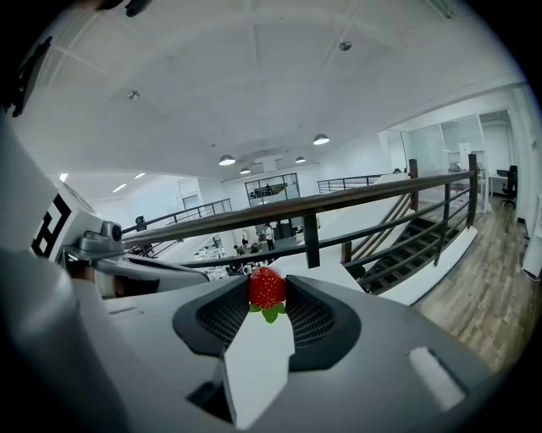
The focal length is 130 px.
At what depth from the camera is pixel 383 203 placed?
7.040 ft

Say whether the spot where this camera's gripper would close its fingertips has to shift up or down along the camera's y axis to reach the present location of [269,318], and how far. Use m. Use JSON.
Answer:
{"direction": "down", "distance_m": 0.048}

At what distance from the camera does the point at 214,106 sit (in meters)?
2.477

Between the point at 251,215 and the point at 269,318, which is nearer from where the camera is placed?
the point at 269,318

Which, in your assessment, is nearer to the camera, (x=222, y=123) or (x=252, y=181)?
(x=222, y=123)

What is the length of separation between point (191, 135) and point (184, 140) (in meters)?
0.290

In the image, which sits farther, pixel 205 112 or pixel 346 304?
pixel 205 112

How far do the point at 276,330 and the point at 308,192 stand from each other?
22.500 ft

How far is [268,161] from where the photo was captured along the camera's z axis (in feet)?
18.980

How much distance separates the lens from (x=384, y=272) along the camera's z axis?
2.144 feet

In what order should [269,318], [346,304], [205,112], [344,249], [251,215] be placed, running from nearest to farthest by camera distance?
[346,304] → [269,318] → [251,215] → [344,249] → [205,112]

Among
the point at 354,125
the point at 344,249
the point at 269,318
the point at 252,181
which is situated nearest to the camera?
the point at 269,318

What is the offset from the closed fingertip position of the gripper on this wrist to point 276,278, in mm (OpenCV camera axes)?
(11, 2, -4)

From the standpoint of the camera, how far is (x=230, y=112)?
2838 millimetres

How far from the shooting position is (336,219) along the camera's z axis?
2.156m

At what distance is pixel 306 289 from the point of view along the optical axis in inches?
3.11

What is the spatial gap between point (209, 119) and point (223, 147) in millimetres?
1590

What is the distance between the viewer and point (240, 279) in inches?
3.83

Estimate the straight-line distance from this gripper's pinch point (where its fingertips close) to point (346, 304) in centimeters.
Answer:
7.1

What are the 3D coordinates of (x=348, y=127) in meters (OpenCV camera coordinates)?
(2.479, -2.819, 3.281)

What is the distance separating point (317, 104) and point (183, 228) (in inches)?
178.59

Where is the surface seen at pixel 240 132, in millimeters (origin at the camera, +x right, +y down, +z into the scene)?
(-1074, -2795, 3840)

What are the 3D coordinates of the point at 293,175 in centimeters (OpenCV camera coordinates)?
(116.9, -209.3, 664.2)

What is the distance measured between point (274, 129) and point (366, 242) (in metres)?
4.447

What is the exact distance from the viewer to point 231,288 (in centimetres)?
8.3

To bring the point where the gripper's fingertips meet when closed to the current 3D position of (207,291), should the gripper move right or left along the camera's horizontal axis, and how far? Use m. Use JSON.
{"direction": "left", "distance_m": 0.034}

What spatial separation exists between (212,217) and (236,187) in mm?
6454
